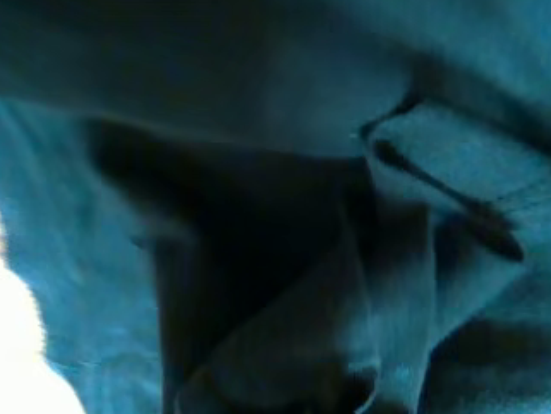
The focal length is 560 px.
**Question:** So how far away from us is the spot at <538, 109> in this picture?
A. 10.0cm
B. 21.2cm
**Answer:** A

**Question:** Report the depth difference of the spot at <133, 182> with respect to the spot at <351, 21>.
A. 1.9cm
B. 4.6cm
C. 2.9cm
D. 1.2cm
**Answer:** C

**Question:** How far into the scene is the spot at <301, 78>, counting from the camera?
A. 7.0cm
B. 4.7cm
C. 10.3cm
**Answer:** C

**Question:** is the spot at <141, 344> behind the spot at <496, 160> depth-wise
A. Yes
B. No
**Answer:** A

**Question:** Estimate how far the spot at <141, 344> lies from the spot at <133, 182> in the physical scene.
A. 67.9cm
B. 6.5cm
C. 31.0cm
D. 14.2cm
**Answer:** B

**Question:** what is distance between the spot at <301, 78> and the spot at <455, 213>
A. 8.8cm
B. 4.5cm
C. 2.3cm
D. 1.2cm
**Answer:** B

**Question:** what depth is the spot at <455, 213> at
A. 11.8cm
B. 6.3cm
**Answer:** A

